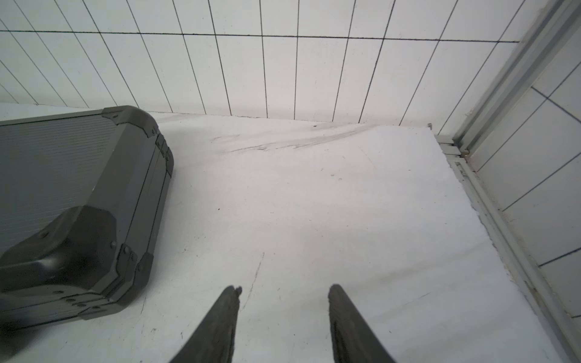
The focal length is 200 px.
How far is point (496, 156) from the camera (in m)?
0.353
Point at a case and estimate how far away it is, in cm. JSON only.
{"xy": [93, 245], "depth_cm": 14.8}
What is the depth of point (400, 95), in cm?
36.1
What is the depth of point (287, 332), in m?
0.190
